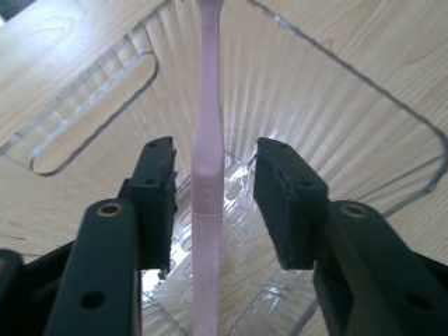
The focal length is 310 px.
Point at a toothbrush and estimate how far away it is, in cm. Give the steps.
Pixel: (207, 151)
Edge pixels: (192, 168), (223, 168)
Apparent size = 223 - 192 = 31 px
Actual size ≈ 1.0 cm
Depth = focal length * actual size / apparent size = 310 * 1.0 / 31 = 10.0 cm
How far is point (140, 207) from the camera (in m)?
0.079
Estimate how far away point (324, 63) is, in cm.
21.3
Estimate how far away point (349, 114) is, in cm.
19.8
